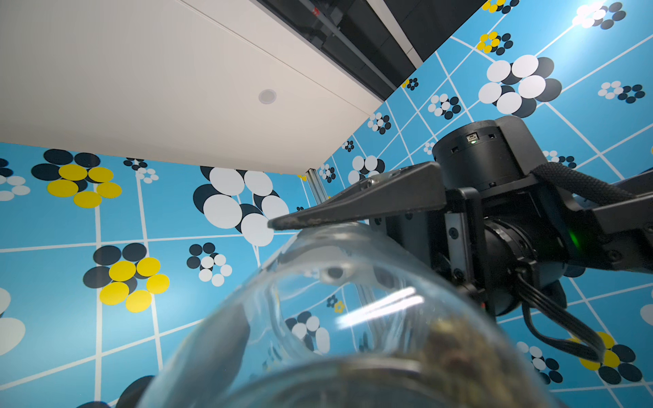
[INFO] the spot at pixel (x=84, y=253)/the spot at pixel (x=219, y=277) closer to camera: spot at pixel (x=84, y=253)
[INFO] the spot at pixel (x=302, y=214)/the spot at pixel (x=577, y=88) closer to camera: spot at pixel (x=302, y=214)
[INFO] the spot at pixel (x=142, y=307)/the spot at pixel (x=523, y=157) closer to camera: spot at pixel (x=523, y=157)
[INFO] measured depth of the spot at pixel (x=119, y=337) (cm): 33.3
[INFO] 3D dist the spot at pixel (x=219, y=277) to the spot at pixel (x=577, y=88) (cm): 82.1
